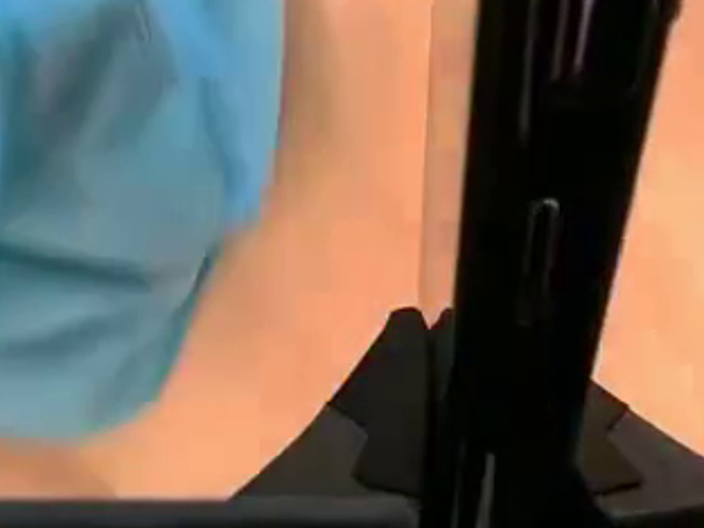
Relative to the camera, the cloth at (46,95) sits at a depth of 0.176m.
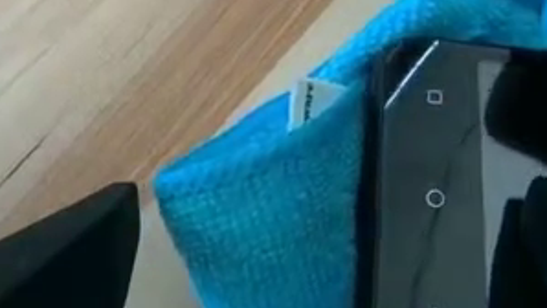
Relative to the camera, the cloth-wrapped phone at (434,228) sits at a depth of 0.118m.
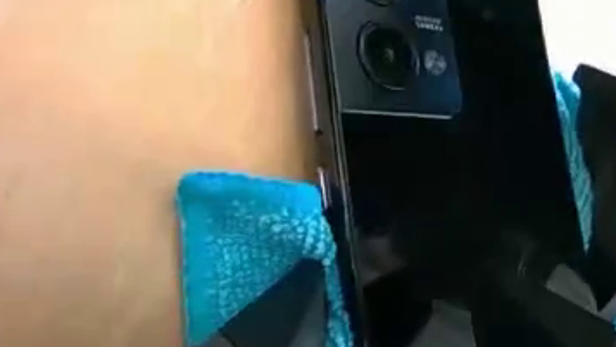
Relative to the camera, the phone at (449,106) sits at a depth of 0.125m.
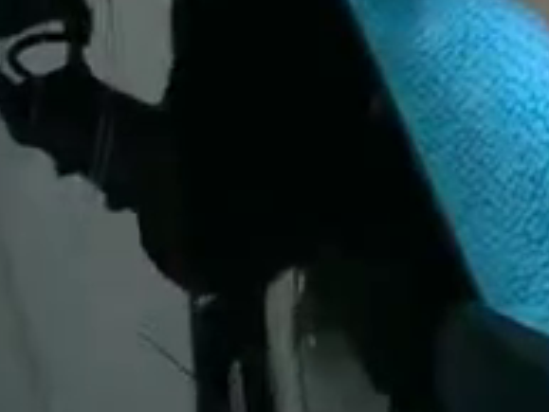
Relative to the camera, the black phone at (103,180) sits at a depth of 0.119m.
